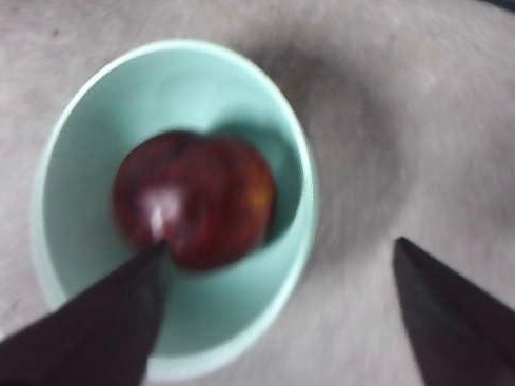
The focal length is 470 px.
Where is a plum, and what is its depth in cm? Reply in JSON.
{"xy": [194, 198], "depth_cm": 17.2}
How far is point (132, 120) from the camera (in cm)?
21.0
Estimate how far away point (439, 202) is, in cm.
19.5
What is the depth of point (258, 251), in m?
0.207
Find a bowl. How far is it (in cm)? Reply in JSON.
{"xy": [71, 163], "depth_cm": 20.1}
